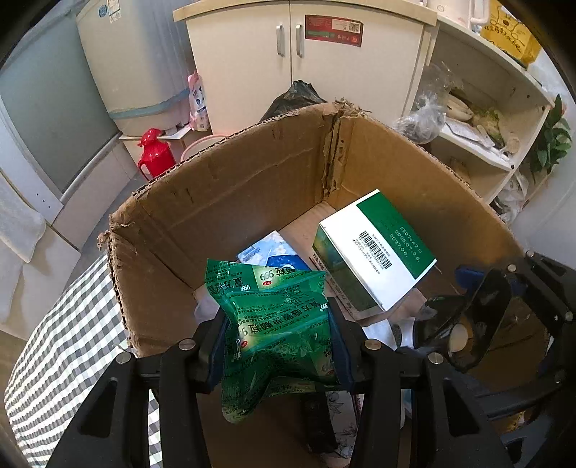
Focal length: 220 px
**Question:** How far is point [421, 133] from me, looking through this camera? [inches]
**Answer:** roughly 17.6 in

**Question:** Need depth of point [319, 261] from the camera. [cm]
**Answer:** roughly 22.0 cm

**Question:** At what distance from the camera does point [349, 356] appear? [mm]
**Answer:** roughly 72 mm

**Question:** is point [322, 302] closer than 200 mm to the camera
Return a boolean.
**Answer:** true

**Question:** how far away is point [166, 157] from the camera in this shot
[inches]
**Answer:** roughly 28.5 in

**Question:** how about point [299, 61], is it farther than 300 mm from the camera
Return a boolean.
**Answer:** true

